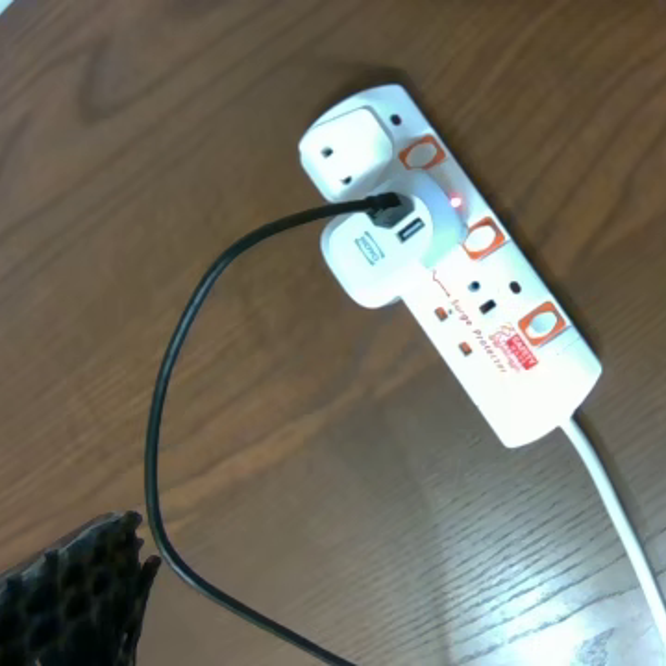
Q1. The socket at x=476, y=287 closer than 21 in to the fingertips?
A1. Yes.

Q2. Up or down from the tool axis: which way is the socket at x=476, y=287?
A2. Down.

